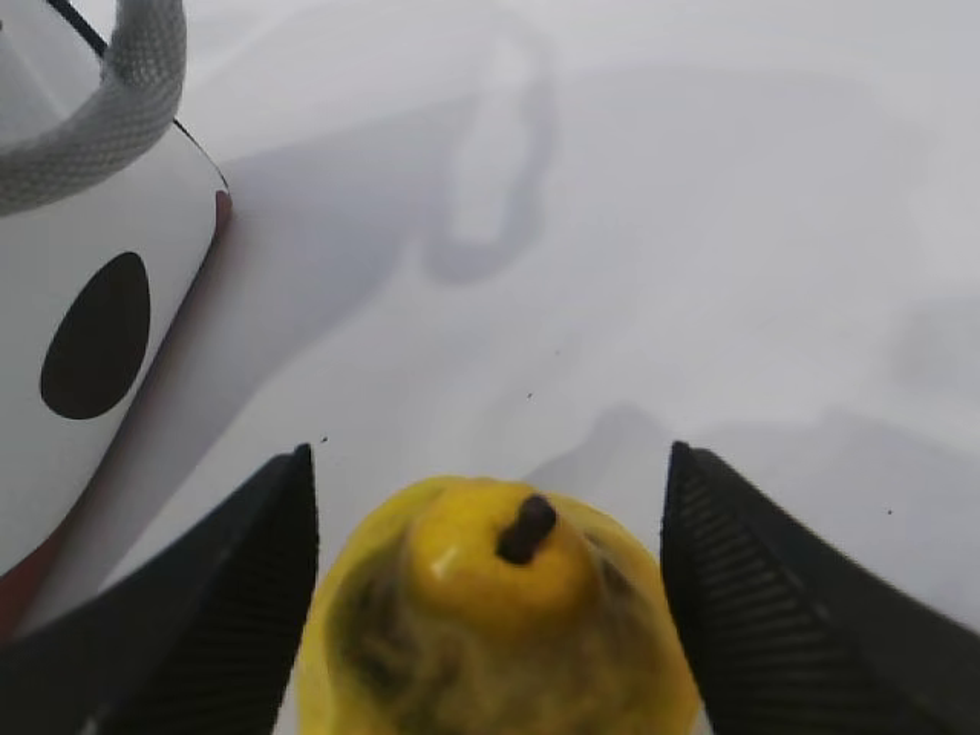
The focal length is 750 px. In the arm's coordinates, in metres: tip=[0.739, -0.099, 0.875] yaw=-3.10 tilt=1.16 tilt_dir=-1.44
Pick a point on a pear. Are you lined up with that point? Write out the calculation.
Pear: pixel (498, 619)
Going straight down, the gripper lands at: (541, 645)
Offset right in the picture: about 0.004 m
Offset up in the picture: about -0.026 m, after correcting for the viewing angle (in raw pixels, the point is above the landing spot)
Picture right, in the arm's axes = (cos(yaw), sin(yaw)) = (cos(-3.10), sin(-3.10)) = (-0.999, -0.042)
Picture up, in the arm's axes = (-sin(yaw), cos(yaw)) = (0.042, -0.999)
Move = offset right * picture right + offset up * picture up = 0.004 * (-0.999, -0.042) + (-0.026) * (0.042, -0.999) = (-0.005, 0.026) m
Goal = tip + move = (0.739, -0.099) + (-0.005, 0.026) = (0.734, -0.073) m
Length of the move = sqrt((-0.005)^2 + 0.026^2) = 0.026 m
Lined up (within 0.02 m)? 0.026 >= 0.02, so no
